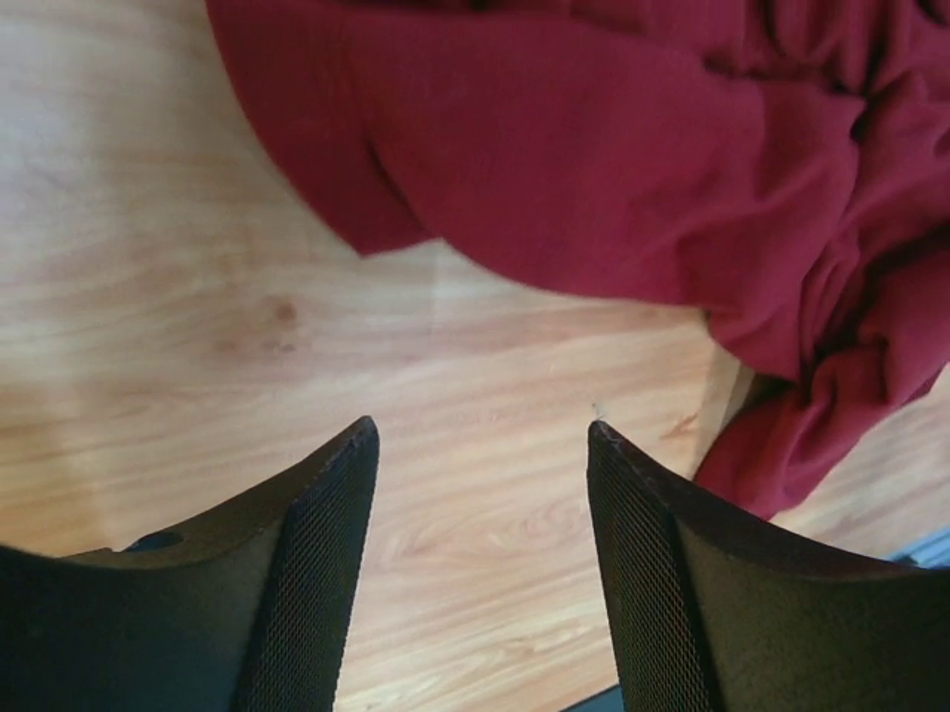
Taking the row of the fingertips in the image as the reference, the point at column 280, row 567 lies below it.
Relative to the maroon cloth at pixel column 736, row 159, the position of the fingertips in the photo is lower.
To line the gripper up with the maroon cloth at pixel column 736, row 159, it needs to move 0.078 m to the right.
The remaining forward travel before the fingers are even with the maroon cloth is 0.080 m.
